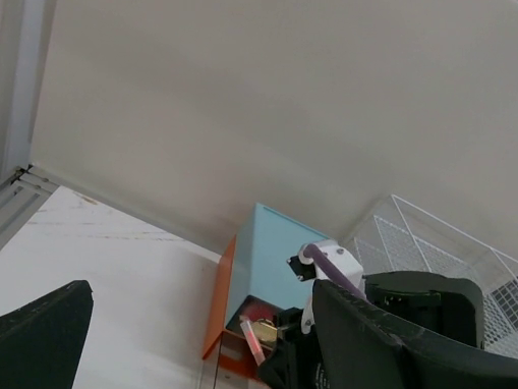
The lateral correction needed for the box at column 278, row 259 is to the right.
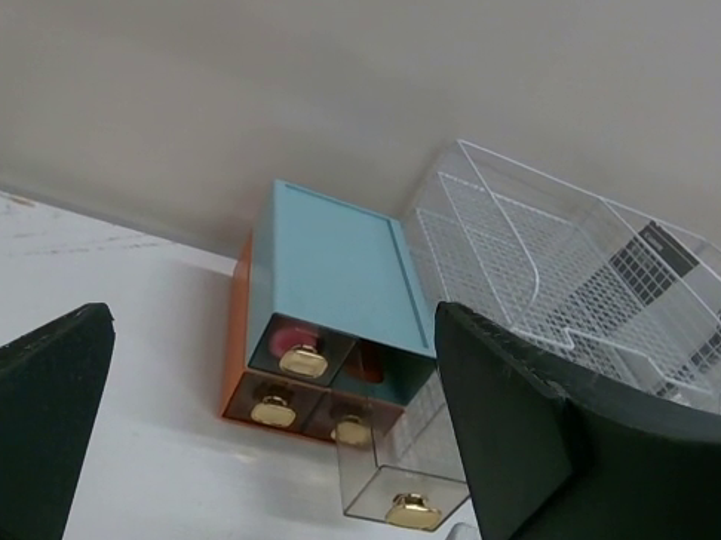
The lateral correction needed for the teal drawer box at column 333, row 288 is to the right.
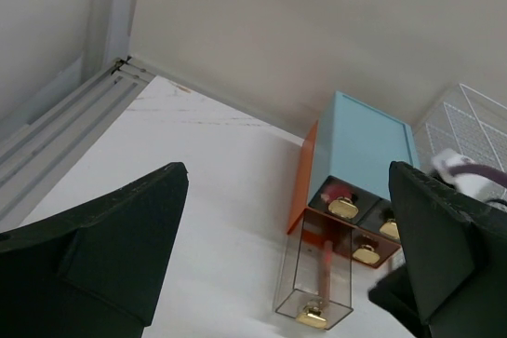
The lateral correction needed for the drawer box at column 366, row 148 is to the right.
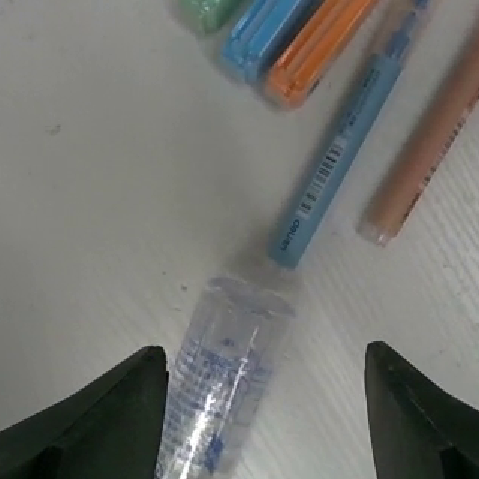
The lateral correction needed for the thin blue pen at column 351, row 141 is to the right.
